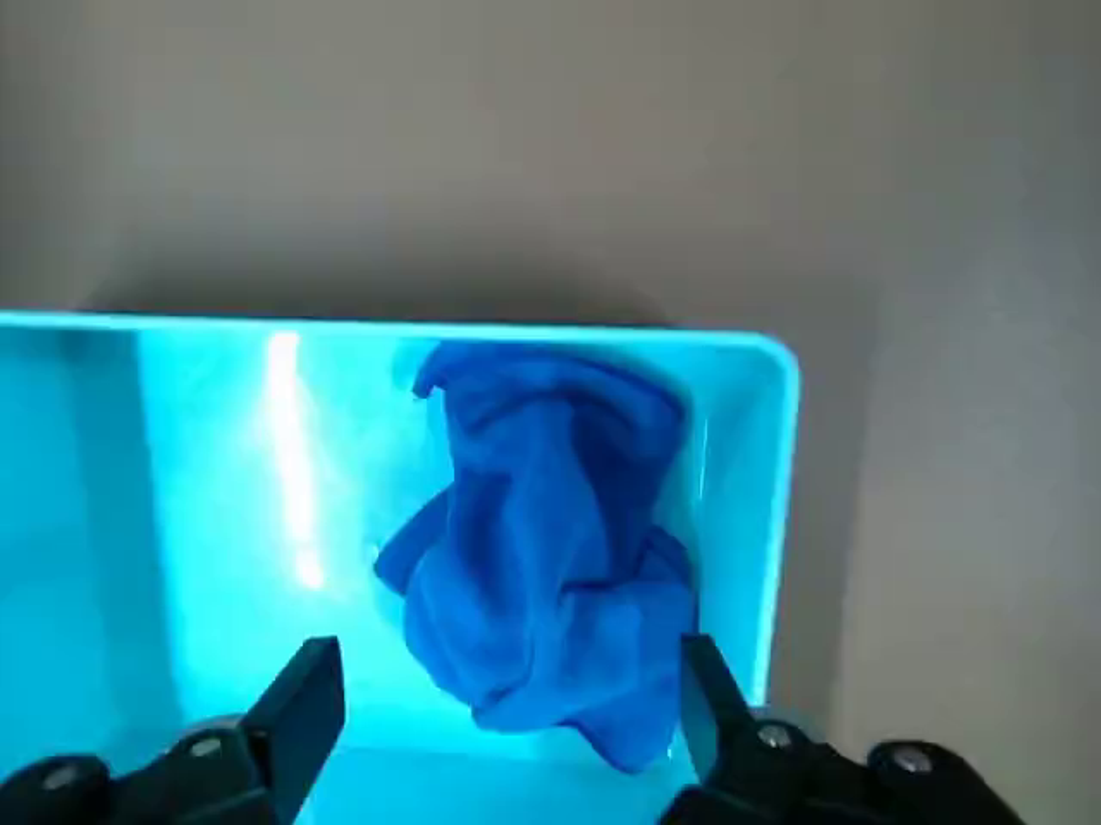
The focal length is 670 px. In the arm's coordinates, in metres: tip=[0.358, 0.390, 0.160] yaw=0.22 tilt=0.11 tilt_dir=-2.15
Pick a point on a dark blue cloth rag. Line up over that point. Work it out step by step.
Dark blue cloth rag: pixel (544, 588)
Spot straight below the gripper: (553, 507)
Offset right in the picture ≈ -0.002 m
Offset up in the picture ≈ -0.026 m
Picture right, in the arm's axes = (cos(yaw), sin(yaw)) = (cos(0.22), sin(0.22)) = (0.976, 0.218)
Picture up, in the arm's axes = (-sin(yaw), cos(yaw)) = (-0.218, 0.976)
Move = offset right · picture right + offset up · picture up = -0.002 · (0.976, 0.218) + (-0.026) · (-0.218, 0.976) = (0.004, -0.026) m
Goal = tip + move = (0.358, 0.390) + (0.004, -0.026) = (0.362, 0.364) m
Distance to move = √(0.004² + (-0.026)²) = 0.026 m
Already lined up (within 0.02 m)? 0.026 ≥ 0.02, so no
